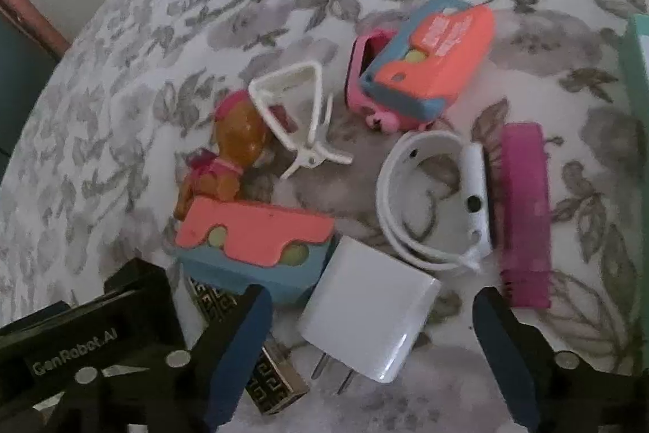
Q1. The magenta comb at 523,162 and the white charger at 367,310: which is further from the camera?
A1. The magenta comb, it's more distant.

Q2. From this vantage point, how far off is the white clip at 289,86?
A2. I'd estimate 13.9 cm.

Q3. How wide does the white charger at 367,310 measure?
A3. Around 4.1 cm across.

